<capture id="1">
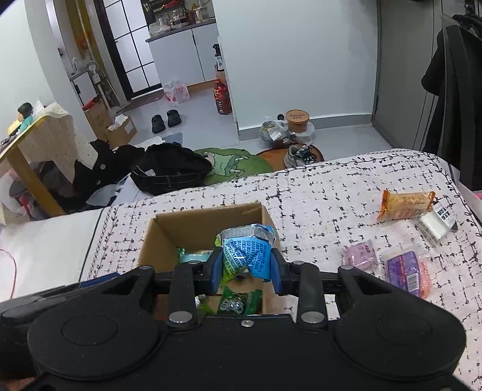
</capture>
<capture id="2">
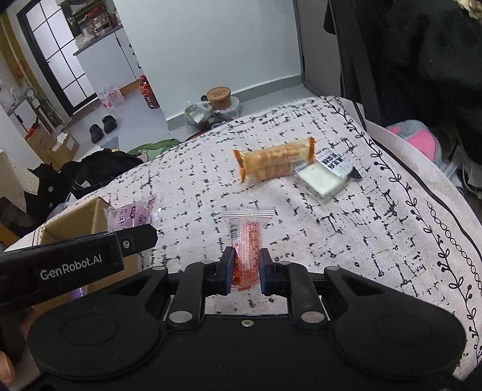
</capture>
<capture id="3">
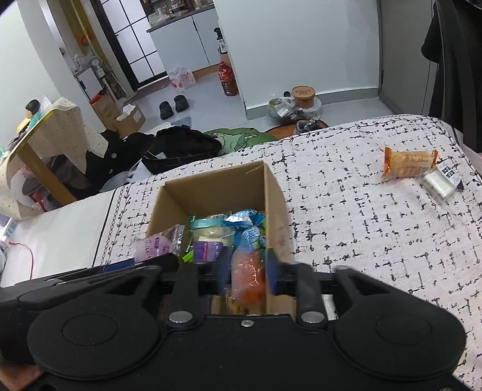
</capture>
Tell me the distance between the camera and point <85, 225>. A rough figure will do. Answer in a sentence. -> Point <85, 225> sits about 18 inches away.
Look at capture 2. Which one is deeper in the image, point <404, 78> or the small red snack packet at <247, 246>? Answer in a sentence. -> The farther one is point <404, 78>.
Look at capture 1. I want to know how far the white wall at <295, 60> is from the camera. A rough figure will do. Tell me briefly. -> Close to 42 inches.
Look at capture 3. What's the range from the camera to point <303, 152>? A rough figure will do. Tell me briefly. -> Approximately 15 inches.
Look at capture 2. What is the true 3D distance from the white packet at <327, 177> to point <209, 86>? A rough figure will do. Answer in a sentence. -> That's roughly 47 inches.
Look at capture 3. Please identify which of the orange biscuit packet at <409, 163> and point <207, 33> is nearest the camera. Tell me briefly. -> The orange biscuit packet at <409, 163>.
